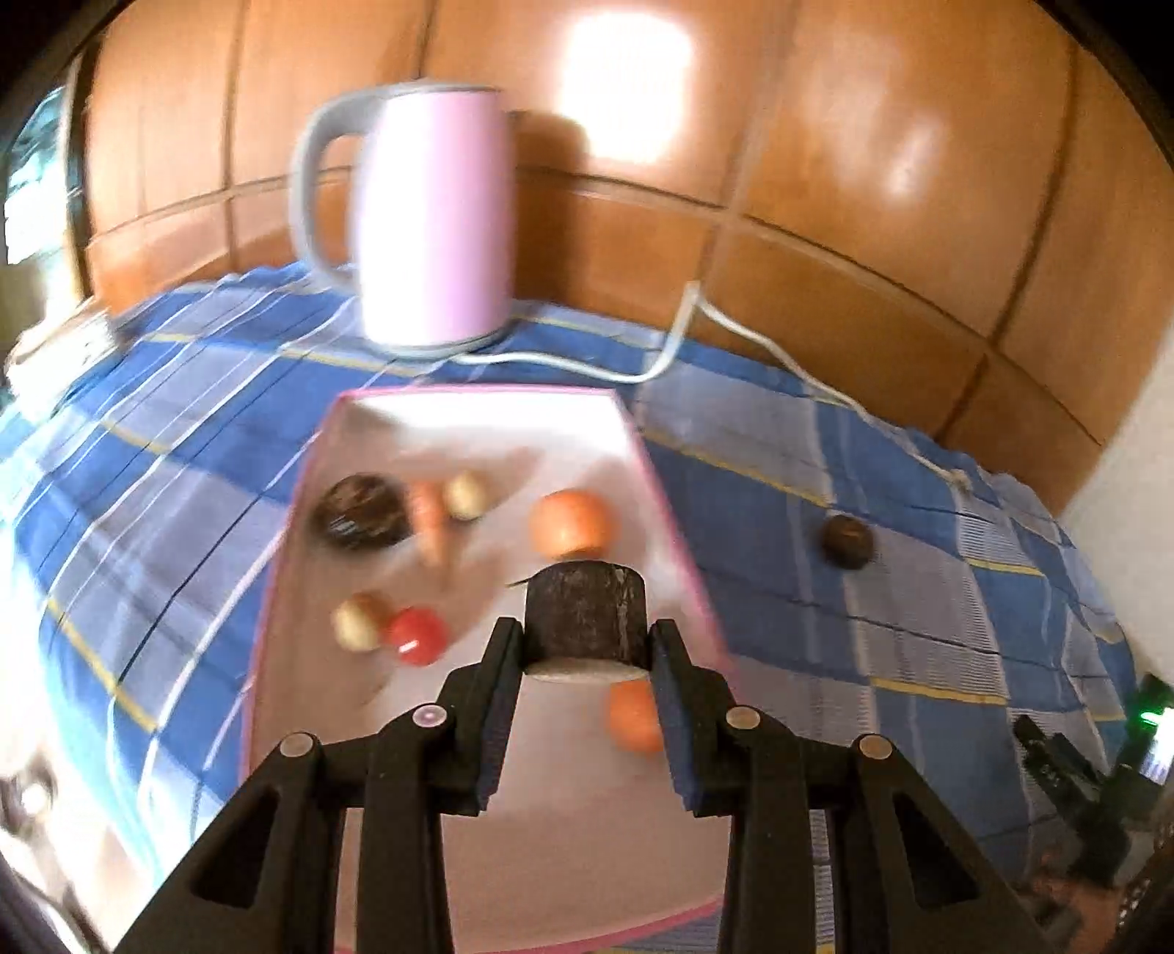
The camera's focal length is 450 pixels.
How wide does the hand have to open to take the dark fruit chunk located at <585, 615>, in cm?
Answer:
Something like 3.2cm.
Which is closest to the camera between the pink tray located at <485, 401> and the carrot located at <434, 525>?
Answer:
The carrot is closer.
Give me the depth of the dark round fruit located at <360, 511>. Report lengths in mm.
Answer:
Approximately 204mm.
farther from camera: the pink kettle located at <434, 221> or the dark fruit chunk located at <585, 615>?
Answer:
The pink kettle is deeper.
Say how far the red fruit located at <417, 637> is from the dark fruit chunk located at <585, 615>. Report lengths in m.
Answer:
approx 0.092m
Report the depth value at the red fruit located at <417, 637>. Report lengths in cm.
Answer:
Around 16.8cm.
